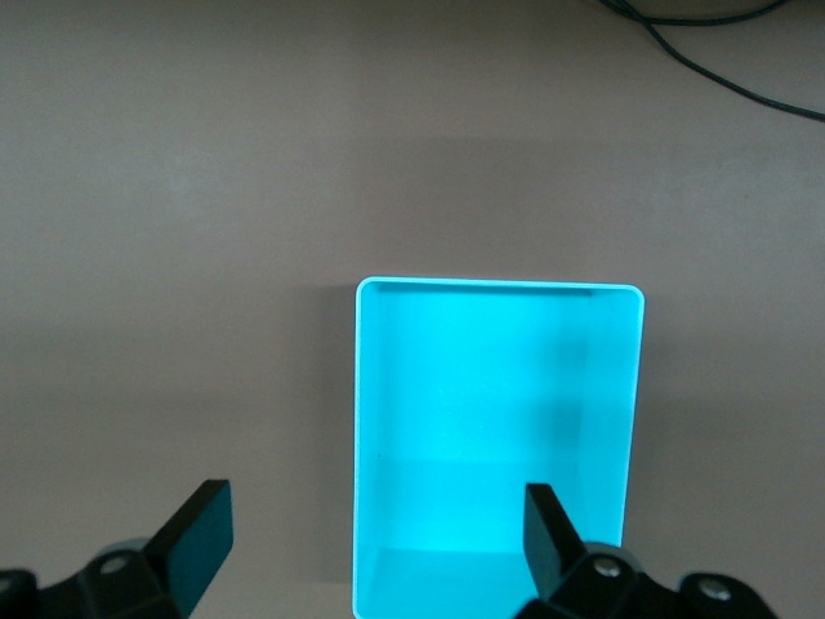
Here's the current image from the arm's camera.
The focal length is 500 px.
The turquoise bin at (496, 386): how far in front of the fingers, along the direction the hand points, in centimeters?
Close to 35.6 cm.
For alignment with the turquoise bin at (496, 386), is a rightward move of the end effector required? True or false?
True
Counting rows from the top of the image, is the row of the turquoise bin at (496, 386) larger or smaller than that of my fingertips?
The row number is smaller for the turquoise bin at (496, 386).
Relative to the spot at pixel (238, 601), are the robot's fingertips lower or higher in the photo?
In the photo, the robot's fingertips appear higher than the spot at pixel (238, 601).
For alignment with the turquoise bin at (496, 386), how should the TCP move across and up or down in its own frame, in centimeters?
It's 10.0 cm to the right and 6.1 cm down in the gripper's frame.
